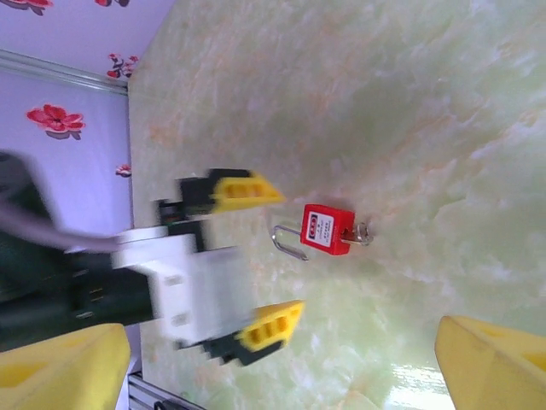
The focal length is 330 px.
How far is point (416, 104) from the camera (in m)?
0.256
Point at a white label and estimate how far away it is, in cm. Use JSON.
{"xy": [319, 224], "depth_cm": 30.2}
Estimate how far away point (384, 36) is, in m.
0.279
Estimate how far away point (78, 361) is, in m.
0.073
